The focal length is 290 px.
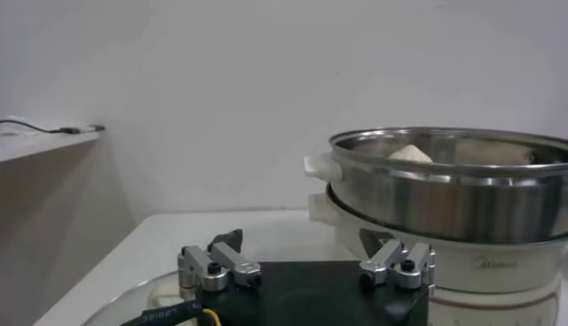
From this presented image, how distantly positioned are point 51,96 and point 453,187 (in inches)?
31.95

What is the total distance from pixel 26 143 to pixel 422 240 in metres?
0.67

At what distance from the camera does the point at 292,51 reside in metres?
0.64

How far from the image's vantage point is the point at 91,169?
70.0 centimetres

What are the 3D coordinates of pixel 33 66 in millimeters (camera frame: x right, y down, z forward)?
(-562, -219, 639)

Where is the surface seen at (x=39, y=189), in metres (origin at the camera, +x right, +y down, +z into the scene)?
(-0.608, 0.057, 0.708)

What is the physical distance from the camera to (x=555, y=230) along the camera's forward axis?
269 mm

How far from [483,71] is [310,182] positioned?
1.559ft

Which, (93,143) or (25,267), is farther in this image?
(25,267)

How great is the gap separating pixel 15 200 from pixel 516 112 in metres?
1.24

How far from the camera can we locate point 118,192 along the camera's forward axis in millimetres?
716

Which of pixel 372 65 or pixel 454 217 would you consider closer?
pixel 454 217

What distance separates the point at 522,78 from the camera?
0.67m

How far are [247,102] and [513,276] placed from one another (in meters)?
0.56

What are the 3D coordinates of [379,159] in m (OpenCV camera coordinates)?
(0.093, -0.006, 0.294)

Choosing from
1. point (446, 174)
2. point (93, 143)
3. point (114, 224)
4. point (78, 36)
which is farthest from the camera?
point (114, 224)

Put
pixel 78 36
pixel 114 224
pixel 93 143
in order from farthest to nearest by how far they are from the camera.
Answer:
pixel 114 224, pixel 93 143, pixel 78 36

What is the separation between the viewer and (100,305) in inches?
16.39

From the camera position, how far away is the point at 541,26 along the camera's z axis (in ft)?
2.10

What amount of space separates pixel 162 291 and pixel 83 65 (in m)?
0.54

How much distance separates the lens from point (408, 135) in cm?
50.6

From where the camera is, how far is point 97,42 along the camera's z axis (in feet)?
2.06

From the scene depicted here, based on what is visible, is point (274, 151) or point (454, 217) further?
point (274, 151)
